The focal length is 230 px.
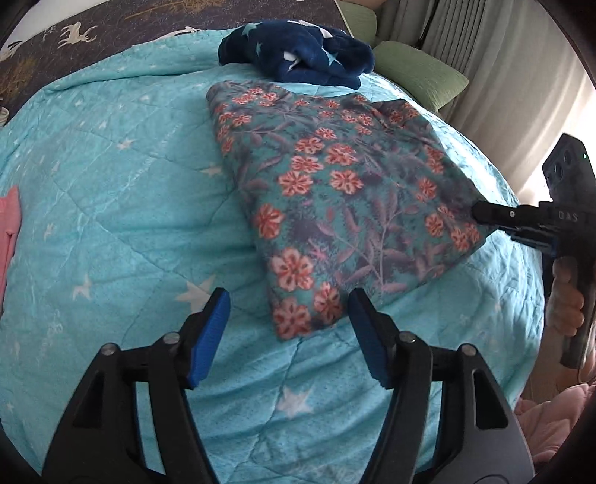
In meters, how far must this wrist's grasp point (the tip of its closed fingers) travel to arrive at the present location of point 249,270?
0.028

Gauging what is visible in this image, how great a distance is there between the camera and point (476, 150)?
44.7 cm

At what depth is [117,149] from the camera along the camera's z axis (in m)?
0.201

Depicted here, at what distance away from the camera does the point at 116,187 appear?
0.546ft

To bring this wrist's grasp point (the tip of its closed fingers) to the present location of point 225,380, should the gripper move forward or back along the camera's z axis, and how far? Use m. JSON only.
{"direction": "back", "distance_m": 0.031}

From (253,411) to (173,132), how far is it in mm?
268

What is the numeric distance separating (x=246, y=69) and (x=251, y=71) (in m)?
0.023

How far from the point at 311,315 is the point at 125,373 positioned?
8.9cm

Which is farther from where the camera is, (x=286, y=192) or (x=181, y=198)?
(x=181, y=198)

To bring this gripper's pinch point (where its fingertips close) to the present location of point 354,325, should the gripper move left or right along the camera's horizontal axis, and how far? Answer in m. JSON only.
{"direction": "right", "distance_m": 0.032}

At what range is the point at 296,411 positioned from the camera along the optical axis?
0.306ft

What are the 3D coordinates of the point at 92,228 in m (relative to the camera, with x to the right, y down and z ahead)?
(-0.163, -0.005, 0.140)

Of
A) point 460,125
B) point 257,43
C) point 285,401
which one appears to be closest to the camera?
point 285,401

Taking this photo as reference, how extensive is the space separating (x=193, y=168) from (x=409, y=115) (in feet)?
0.755

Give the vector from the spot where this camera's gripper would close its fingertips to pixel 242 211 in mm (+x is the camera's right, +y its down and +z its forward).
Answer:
(-33, -52, 34)

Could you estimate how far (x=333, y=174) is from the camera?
0.141 meters

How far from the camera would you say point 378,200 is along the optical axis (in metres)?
0.137

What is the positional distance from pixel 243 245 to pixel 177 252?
45mm

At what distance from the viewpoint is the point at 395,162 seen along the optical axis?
164 millimetres

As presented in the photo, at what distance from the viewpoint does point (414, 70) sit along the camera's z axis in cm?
73.9

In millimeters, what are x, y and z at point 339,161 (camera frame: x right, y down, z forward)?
(35, -51, 151)

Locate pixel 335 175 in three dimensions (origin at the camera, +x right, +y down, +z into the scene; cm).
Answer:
(3.0, -3.8, 14.1)

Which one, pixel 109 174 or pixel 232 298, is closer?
pixel 232 298

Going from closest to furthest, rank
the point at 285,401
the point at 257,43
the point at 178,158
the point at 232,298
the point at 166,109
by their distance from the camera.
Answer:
the point at 285,401 < the point at 232,298 < the point at 178,158 < the point at 166,109 < the point at 257,43

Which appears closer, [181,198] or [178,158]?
[181,198]

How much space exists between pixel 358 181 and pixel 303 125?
77 mm

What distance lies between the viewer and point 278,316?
0.108m
